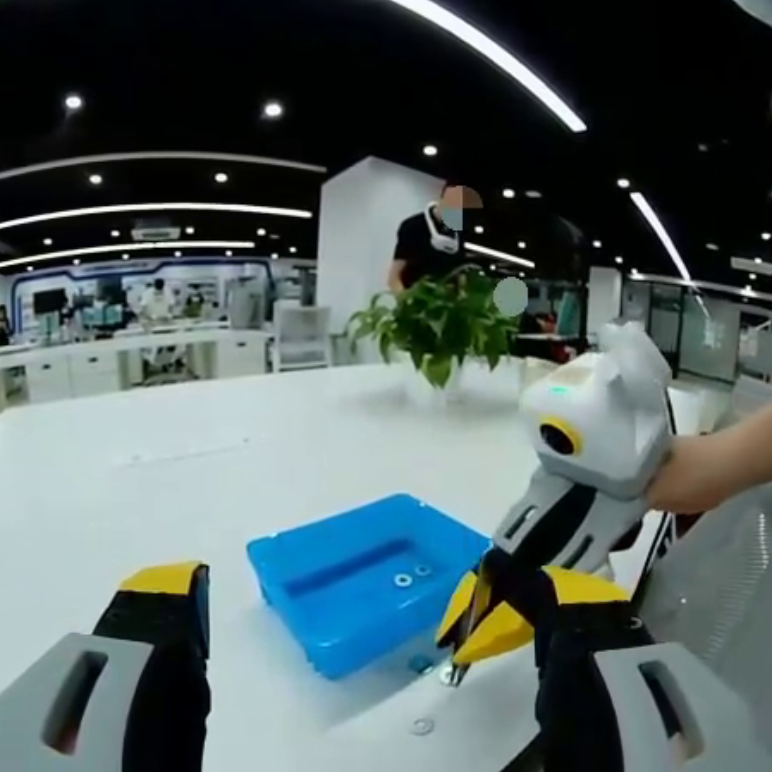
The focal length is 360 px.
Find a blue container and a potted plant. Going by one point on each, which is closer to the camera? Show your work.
Blue container: at (358, 582), depth ~ 28.7 cm
Potted plant: at (446, 320), depth ~ 72.6 cm
Compare the depths: 28.7 < 72.6
Closer: blue container
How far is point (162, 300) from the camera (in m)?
4.433
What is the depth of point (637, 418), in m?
0.144
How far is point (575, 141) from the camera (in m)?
2.185
